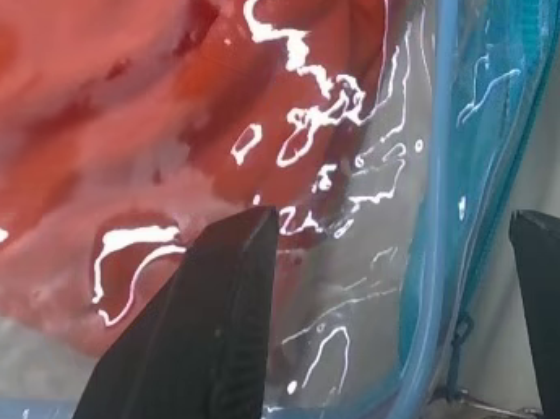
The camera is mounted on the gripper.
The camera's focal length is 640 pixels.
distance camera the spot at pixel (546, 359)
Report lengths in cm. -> ~8.3 cm
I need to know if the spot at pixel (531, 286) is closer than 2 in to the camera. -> no
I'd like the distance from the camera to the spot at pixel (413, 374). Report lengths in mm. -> ~103 mm
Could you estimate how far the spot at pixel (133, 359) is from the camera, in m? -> ~0.069 m
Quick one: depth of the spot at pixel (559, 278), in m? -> ~0.081 m
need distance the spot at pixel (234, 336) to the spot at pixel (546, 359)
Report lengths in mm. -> ~43 mm
